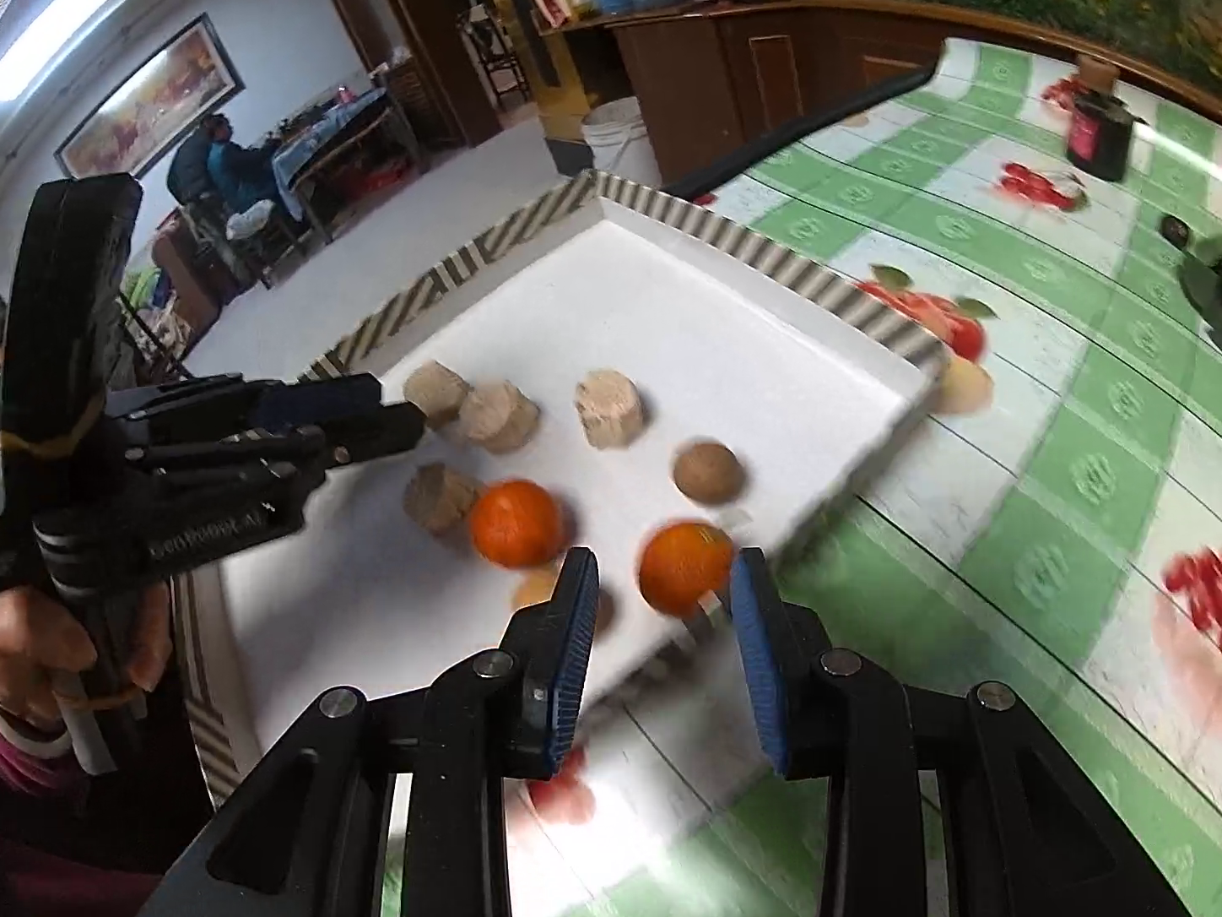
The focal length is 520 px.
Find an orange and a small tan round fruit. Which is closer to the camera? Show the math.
Orange: pixel (686, 558), depth ≈ 14.4 cm
Small tan round fruit: pixel (705, 471), depth ≈ 17.1 cm
Compare the depths: 14.4 < 17.1
Closer: orange
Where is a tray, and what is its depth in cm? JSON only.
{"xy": [743, 341], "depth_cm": 22.2}
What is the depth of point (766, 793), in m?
0.123
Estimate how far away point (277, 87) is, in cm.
272.8
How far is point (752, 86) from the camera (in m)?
1.154
